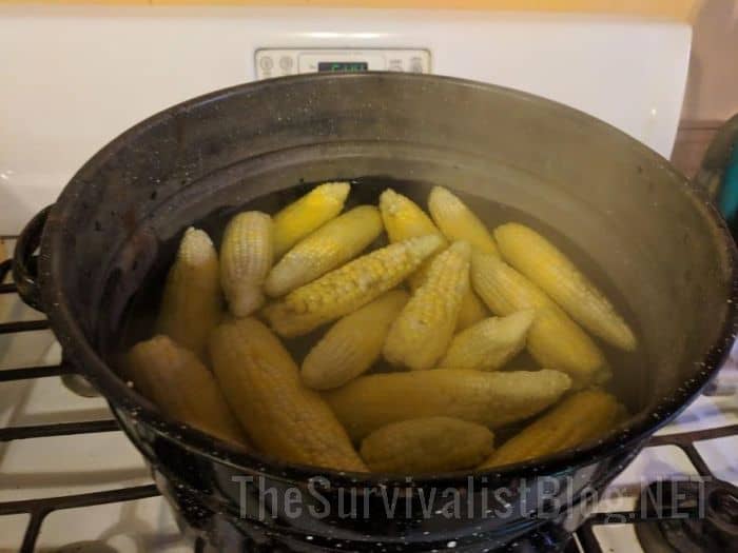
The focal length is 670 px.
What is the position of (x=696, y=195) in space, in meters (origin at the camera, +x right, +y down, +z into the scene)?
(0.24, -0.06, 0.48)

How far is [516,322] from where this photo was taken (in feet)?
1.71

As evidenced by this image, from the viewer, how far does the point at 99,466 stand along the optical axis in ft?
1.88

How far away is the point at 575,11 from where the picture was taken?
0.74m

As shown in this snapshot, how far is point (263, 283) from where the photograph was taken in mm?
576

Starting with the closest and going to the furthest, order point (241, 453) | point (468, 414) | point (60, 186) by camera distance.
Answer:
point (241, 453), point (468, 414), point (60, 186)

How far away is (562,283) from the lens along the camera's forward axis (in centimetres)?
58

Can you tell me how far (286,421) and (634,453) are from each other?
0.22 meters

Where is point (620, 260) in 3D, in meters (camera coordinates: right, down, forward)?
(0.23, -0.01, 0.60)

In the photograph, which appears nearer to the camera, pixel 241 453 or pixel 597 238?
pixel 241 453

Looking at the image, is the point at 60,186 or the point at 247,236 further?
the point at 60,186

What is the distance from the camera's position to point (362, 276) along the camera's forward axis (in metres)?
0.56

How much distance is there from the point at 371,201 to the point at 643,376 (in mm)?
308

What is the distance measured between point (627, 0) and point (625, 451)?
588 millimetres

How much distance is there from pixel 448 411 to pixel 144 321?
0.26 metres

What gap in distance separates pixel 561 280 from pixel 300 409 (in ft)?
0.87

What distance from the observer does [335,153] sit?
66 centimetres

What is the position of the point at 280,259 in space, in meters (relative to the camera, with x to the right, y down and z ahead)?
(-0.08, -0.02, 0.60)

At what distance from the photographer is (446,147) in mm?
655

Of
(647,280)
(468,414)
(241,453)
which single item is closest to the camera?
(241,453)

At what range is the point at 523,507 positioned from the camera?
0.36 meters

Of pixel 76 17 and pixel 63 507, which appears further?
pixel 76 17

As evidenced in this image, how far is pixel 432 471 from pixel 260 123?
1.17 feet
